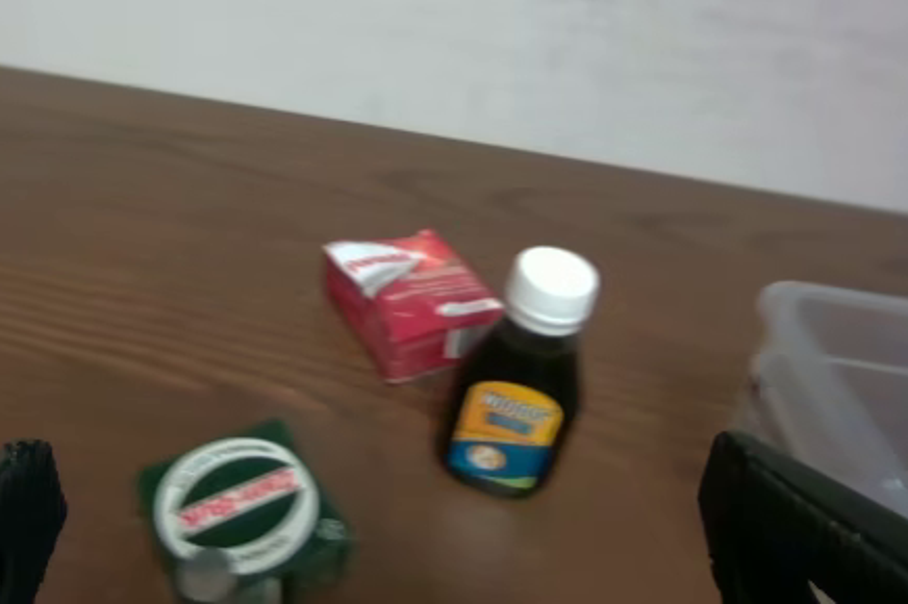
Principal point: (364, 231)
Question: Compute the offset of the red-and-white packet from the fingertips (where they meet when closed) in the camera frame, x right, y up, z backward, in centimeters.
Answer: (2.7, -0.4, -24.9)

